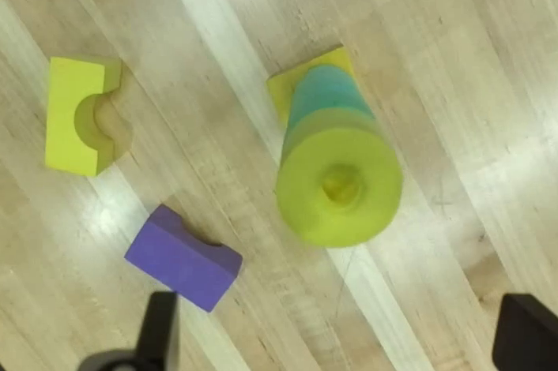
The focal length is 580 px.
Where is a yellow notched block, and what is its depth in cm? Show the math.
Position in the image: (83, 76)
Endpoints: (80, 174), (86, 58)
Apparent size = sqrt((86 - 80)^2 + (174 - 58)^2) = 116 px
True size: about 7.7 cm
Distance from the camera = focal length * true size / apparent size = 580 * 7.7 / 116 = 38.5 cm
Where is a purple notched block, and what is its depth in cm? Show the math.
Position in the image: (195, 266)
Endpoints: (140, 229), (229, 287)
Apparent size = sqrt((229 - 140)^2 + (287 - 229)^2) = 106 px
True size: about 7.5 cm
Distance from the camera = focal length * true size / apparent size = 580 * 7.5 / 106 = 41.0 cm
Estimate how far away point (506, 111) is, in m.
0.380
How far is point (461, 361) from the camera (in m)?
0.452
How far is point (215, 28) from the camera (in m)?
0.389
